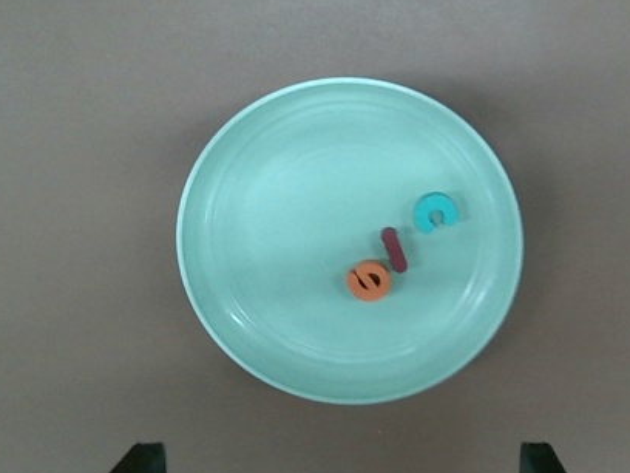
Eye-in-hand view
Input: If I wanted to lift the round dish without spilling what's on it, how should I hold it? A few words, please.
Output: Keep it level, gripping the rim
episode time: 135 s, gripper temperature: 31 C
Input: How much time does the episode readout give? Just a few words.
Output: 135 s
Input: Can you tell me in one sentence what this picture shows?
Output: A mint green plate on a plain grey-brown surface holds three small pieces: a turquoise curved one, a dark red stick-shaped one and an orange rounded one.
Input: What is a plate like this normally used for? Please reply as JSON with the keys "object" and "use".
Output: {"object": "plate", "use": "serving or holding food"}
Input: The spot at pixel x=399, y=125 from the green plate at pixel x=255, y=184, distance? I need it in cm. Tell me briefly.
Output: They're about 9.0 cm apart.
